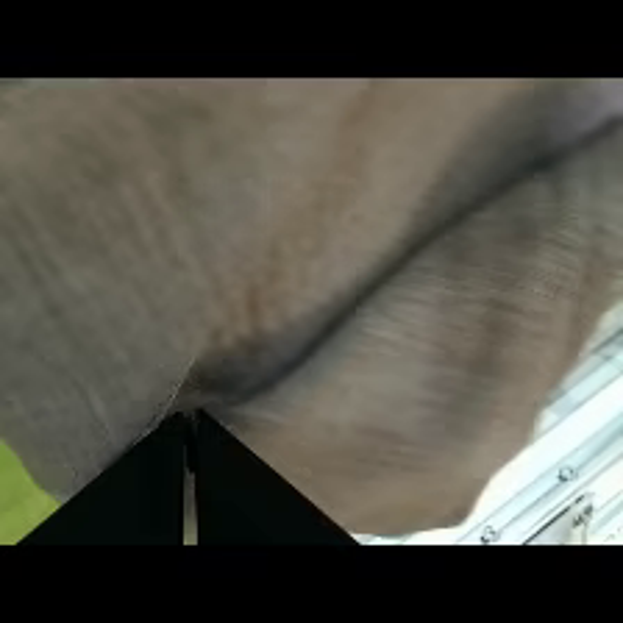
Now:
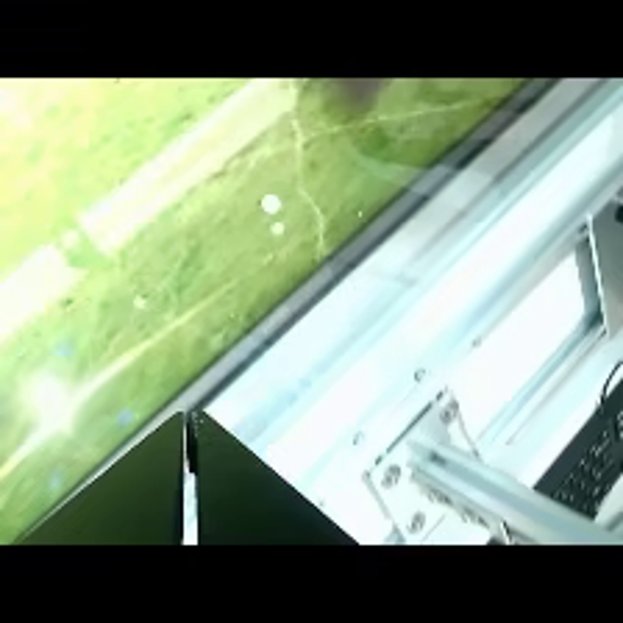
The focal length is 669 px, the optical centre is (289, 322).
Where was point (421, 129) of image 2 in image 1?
out of view
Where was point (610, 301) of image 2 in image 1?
out of view
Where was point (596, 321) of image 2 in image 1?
out of view
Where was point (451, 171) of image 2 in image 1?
out of view
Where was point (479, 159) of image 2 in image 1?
out of view
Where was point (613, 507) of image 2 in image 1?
out of view
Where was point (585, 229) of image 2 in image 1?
out of view
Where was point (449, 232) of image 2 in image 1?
out of view
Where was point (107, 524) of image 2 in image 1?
on the gripper
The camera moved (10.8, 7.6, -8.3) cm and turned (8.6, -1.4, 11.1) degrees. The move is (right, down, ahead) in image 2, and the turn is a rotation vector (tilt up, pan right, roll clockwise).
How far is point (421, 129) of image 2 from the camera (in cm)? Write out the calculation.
Same point in image 1: out of view, so can't triangulate
Depth by eye ≈ 41.3 cm
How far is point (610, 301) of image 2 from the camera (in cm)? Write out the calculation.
Same point in image 1: out of view, so can't triangulate
Depth by eye ≈ 55.6 cm
